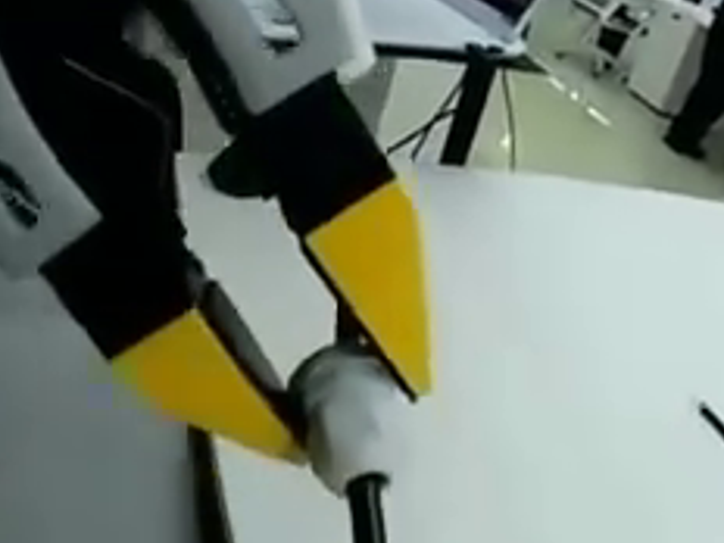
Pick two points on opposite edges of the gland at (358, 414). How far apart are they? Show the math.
Actual size ~ 2.1 cm
Opposite edges: (306, 427), (409, 403)
Apparent size = sqrt((409 - 306)**2 + (427 - 403)**2) = 106 px
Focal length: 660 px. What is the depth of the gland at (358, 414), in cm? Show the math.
Depth = focal length * actual size / apparent size = 660 * 2.1 / 106 = 13.1 cm
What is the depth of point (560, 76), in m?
3.724
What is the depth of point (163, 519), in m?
0.301
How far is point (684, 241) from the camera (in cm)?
70.1
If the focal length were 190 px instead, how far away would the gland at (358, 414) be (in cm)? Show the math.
Depth = focal length * actual size / apparent size = 190 * 2.1 / 106 = 3.8 cm
